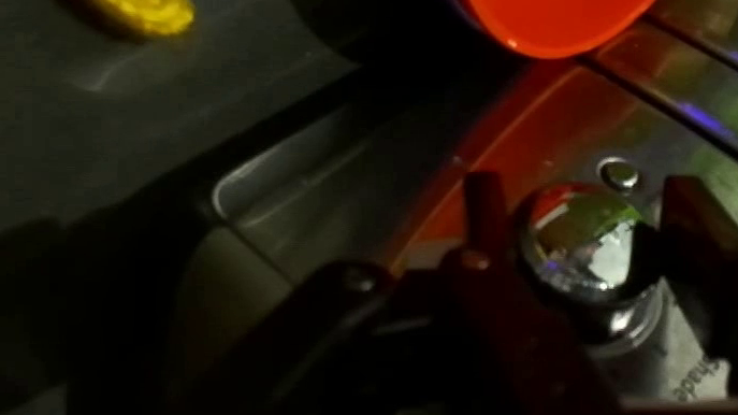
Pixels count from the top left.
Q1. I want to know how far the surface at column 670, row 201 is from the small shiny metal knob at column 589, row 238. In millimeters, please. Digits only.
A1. 21

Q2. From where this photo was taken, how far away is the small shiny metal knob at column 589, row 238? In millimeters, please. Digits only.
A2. 156

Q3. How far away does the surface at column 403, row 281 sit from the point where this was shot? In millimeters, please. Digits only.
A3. 136

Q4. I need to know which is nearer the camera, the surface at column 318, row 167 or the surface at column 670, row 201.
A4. surface at column 670, row 201

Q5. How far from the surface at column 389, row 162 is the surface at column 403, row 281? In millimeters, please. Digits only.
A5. 57

